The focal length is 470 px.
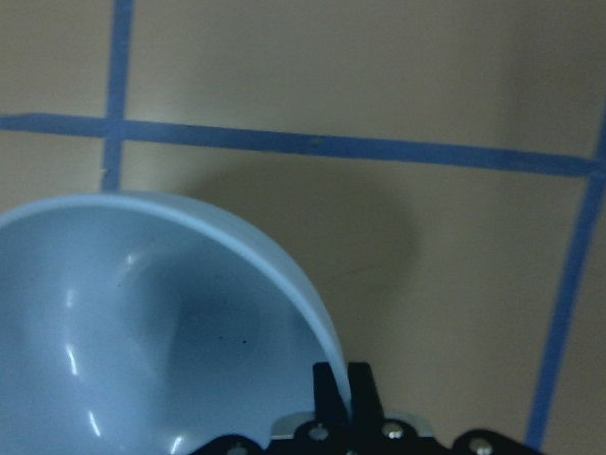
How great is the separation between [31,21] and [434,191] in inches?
8.40

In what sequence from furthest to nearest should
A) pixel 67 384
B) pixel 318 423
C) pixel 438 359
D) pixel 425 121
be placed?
1. pixel 438 359
2. pixel 425 121
3. pixel 67 384
4. pixel 318 423

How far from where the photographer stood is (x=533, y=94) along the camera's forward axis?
22.2cm

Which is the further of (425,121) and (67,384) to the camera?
(425,121)

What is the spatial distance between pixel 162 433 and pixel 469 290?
158 millimetres

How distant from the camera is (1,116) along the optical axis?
0.775ft

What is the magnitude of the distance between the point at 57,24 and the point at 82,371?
16.3 cm

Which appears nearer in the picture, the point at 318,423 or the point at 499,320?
the point at 318,423

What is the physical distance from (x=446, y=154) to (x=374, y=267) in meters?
0.066

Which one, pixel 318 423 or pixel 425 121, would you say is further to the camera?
pixel 425 121

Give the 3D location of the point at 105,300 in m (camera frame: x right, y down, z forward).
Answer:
(-0.079, 0.029, 0.190)

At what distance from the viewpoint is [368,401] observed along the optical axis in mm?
131

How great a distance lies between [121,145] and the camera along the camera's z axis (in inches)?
9.28

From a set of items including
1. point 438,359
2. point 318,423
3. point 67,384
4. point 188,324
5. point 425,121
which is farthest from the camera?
point 438,359

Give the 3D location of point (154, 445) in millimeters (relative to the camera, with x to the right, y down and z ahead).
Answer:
(-59, 86, 187)

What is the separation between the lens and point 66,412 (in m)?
0.176

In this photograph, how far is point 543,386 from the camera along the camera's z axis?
0.247m

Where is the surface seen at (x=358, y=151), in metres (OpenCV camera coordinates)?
(0.027, -0.037, 0.230)

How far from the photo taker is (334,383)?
0.467 feet

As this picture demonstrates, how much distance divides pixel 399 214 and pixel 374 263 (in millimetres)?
28

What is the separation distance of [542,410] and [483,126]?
0.153 metres

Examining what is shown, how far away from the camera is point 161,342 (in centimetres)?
20.1

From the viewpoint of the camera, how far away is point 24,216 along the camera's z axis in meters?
0.157
